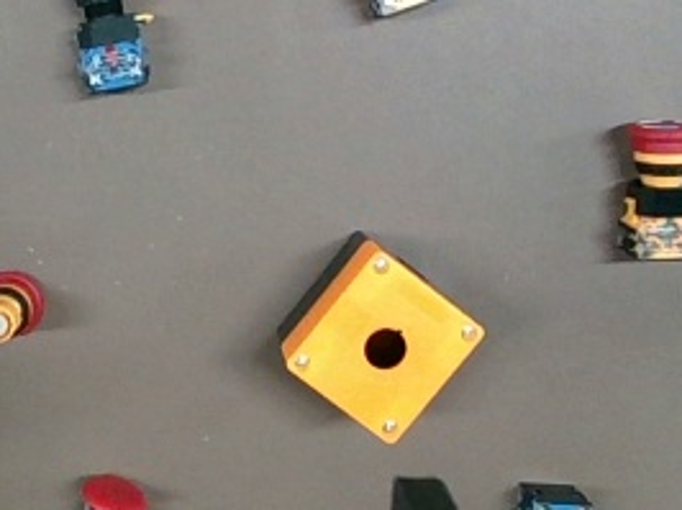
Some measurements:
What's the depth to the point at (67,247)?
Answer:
~551 millimetres
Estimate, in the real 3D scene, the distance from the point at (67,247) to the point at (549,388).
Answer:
~291 millimetres
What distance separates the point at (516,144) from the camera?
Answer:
~578 millimetres
